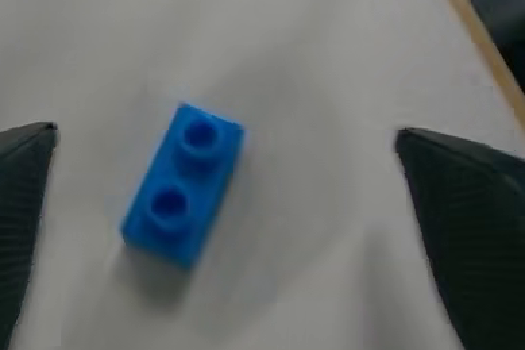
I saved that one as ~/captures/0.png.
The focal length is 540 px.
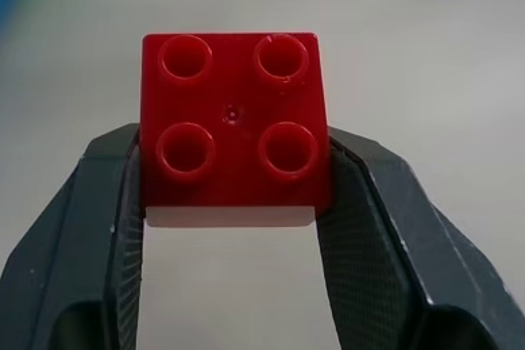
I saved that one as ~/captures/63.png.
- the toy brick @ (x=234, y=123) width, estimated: 32 mm.
